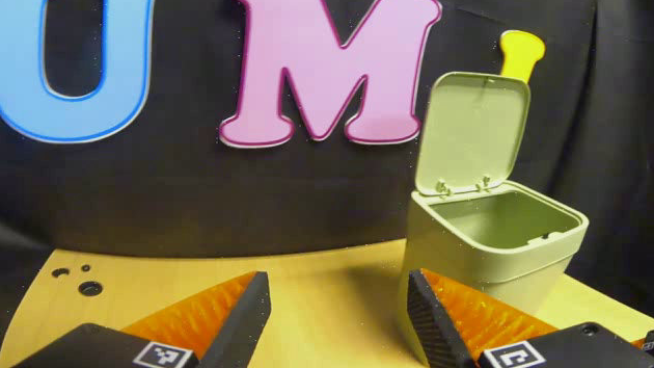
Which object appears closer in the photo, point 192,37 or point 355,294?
point 192,37

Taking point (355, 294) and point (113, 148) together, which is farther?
point (355, 294)

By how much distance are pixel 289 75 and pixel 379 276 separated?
18.97 inches

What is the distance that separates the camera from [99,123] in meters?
0.401

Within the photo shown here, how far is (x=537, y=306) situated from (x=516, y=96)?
36.8 centimetres

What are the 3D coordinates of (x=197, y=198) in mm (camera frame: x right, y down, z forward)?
(-219, 33, 537)

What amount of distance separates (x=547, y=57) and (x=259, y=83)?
716mm

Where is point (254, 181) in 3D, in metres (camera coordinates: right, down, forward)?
(-0.121, -0.003, 0.549)

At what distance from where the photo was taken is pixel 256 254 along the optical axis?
25.86 inches

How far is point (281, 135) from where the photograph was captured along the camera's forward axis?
0.510 meters

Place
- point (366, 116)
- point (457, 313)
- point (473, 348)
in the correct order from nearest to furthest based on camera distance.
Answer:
point (473, 348), point (457, 313), point (366, 116)

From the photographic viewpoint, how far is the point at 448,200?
47.7cm

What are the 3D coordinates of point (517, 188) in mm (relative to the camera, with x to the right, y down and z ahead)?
(318, 21, 496)

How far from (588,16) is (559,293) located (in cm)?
89.1

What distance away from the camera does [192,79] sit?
42.5cm

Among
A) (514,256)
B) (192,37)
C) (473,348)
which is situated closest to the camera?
(473,348)

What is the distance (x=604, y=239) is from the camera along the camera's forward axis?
0.769m

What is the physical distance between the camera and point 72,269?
55.5 cm

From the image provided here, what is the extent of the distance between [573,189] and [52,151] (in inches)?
52.31

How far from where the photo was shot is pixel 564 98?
0.751 meters

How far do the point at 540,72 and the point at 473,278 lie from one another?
0.660 m

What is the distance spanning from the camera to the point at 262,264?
0.693m

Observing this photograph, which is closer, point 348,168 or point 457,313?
point 457,313
